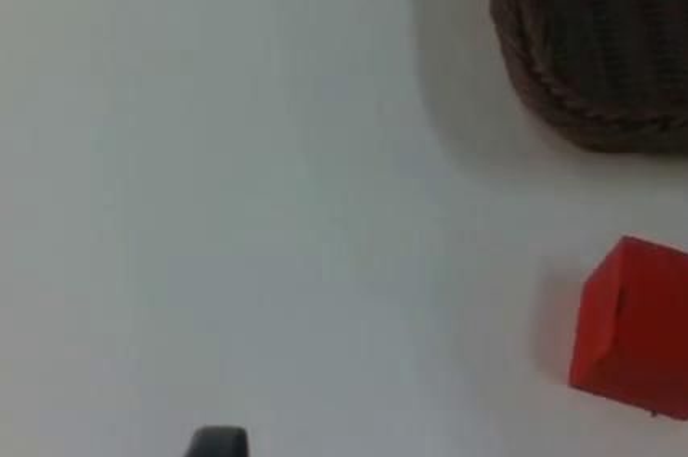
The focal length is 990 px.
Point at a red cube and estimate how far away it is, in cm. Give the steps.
Pixel: (658, 325)
Edge pixels: (641, 407), (684, 253)
Apparent size = √((684 − 641)² + (407 − 253)²) = 160 px
Physical size ≈ 6.4 cm
Distance = focal length × physical size ÷ apparent size = 990 × 6.4 ÷ 160 = 39.6 cm
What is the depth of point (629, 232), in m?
0.443
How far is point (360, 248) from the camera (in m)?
0.431
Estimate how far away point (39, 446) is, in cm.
38.2
